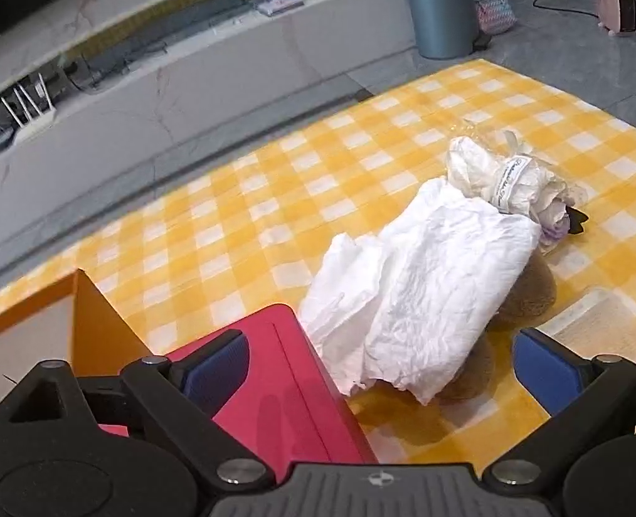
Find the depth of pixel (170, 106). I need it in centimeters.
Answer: 152.8 centimeters
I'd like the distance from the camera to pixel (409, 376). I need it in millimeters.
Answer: 224 millimeters
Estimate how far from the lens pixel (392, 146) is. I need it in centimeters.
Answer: 47.0 centimeters
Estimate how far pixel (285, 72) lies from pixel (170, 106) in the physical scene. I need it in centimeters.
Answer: 43.0 centimeters
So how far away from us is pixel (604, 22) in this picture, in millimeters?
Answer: 1400 millimeters
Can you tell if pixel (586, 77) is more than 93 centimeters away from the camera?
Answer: Yes
